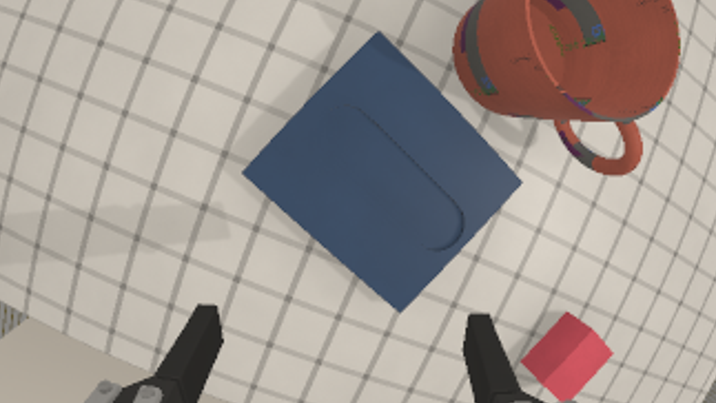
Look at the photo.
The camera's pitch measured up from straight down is 11 degrees.
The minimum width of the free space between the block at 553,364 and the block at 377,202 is 0.108m.
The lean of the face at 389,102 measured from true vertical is 90 degrees.
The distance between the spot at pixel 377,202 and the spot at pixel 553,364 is 0.166m.
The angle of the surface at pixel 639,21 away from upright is 1 degree.
